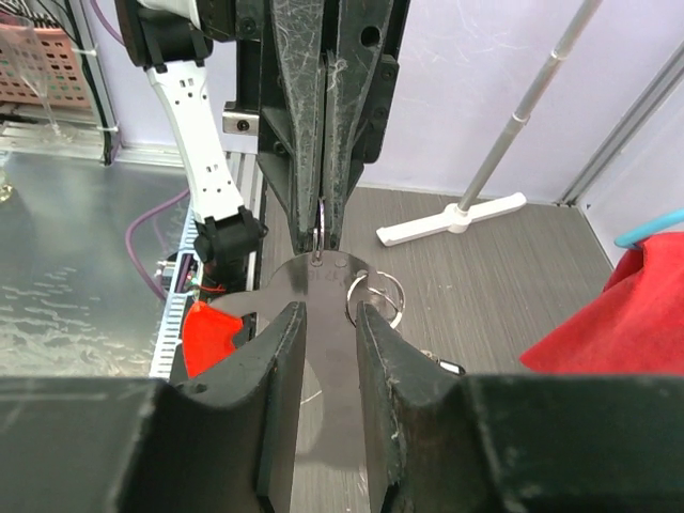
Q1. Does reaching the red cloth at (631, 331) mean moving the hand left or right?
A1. Right

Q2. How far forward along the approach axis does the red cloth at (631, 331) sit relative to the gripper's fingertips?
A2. About 14.0 cm

